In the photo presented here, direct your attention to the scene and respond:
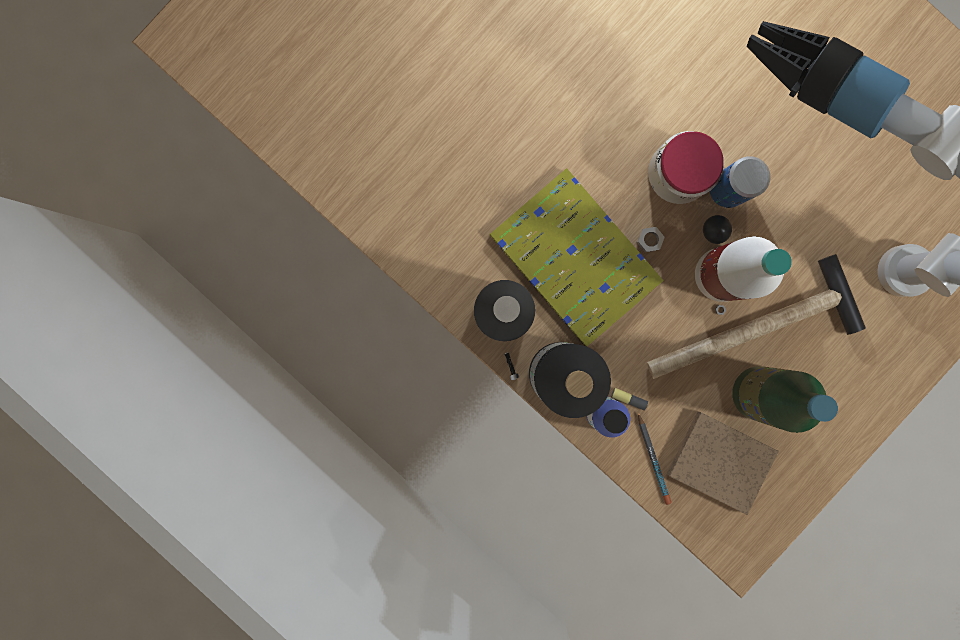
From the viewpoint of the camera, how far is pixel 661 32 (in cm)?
159.6

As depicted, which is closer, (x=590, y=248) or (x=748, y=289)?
(x=748, y=289)

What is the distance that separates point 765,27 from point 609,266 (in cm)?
41.0

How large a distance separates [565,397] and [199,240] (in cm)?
122.2

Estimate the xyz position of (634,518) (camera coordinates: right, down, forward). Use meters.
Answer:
(0.313, 0.402, 2.307)

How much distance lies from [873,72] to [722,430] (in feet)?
1.791

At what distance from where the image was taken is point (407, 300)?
2.310 meters

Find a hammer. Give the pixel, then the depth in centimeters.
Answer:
(772, 322), 156.7 centimeters

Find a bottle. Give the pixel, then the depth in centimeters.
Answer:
(742,270), 137.3 centimeters

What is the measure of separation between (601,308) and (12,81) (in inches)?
55.78

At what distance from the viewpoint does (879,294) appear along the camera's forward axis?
159.3 cm

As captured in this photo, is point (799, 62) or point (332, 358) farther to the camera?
point (332, 358)

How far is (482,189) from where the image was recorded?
1.594 m

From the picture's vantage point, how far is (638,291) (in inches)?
62.04

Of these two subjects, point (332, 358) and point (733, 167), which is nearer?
point (733, 167)

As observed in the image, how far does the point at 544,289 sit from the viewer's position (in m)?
1.576

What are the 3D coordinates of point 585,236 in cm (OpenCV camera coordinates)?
(14.6, -11.5, 157.6)

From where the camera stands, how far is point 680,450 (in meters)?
1.577

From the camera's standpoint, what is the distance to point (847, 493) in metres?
2.307
